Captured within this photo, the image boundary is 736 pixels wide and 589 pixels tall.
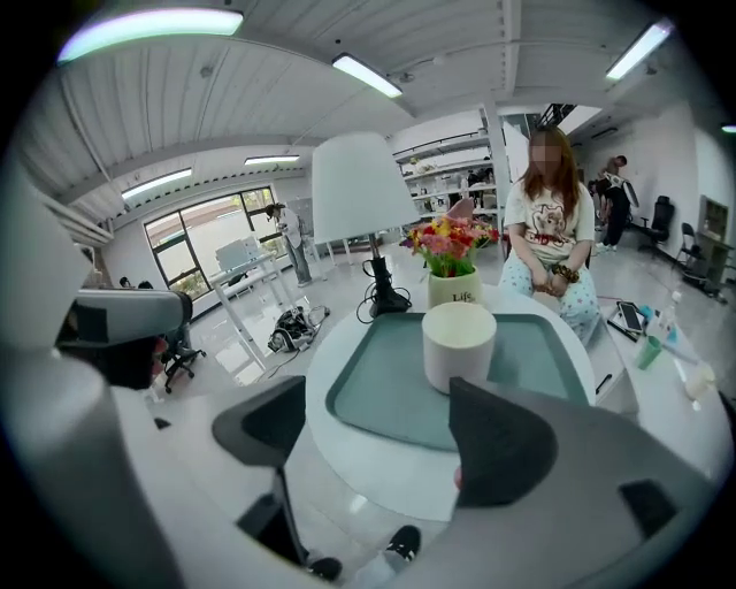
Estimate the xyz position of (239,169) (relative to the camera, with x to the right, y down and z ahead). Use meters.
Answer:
(-3.102, -2.923, 2.996)

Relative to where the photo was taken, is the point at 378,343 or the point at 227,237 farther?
the point at 227,237

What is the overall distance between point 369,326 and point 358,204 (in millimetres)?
242

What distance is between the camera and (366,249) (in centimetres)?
413.2

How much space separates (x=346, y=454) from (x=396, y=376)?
0.12 m

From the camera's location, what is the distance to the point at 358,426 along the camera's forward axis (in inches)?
6.99

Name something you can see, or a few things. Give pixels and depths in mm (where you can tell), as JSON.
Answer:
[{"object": "cup", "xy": [460, 344], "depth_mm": 152}, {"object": "person", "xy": [553, 229]}, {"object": "tray", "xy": [378, 396], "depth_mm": 213}]

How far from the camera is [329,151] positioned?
0.23 meters

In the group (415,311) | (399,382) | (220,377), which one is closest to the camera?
(399,382)

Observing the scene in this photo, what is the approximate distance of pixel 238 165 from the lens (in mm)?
2767

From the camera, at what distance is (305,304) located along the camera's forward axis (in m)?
2.24

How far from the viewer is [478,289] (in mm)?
330

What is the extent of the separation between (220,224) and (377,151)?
5110mm

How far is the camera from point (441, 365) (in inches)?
6.85

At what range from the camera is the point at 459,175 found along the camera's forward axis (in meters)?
2.53

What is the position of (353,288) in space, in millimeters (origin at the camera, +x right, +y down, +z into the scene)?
(-241, -72, 2360)

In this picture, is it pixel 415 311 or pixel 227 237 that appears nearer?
pixel 415 311

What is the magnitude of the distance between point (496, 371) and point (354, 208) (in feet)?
1.02
